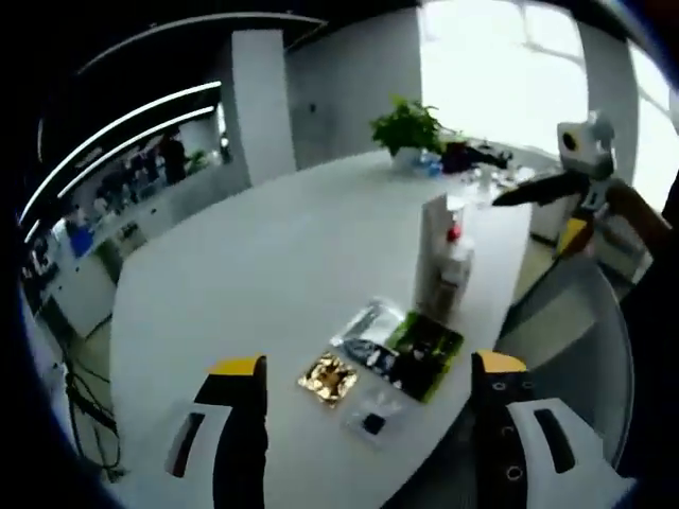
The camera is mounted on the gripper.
[INFO] Distance (pixel (351, 85), the silver pouch at (367, 331)): 2856 millimetres
[INFO] proximity winner the silver pouch at (367, 331) vs pixel (341, 213): the silver pouch at (367, 331)
[INFO] distance camera to pixel (297, 440): 189 millimetres
[INFO] closer one (pixel (406, 143), pixel (294, 398)): pixel (294, 398)
[INFO] depth diff pixel (351, 85) - pixel (248, 297): 1723 millimetres
[INFO] distance from camera to pixel (470, 339): 286 millimetres
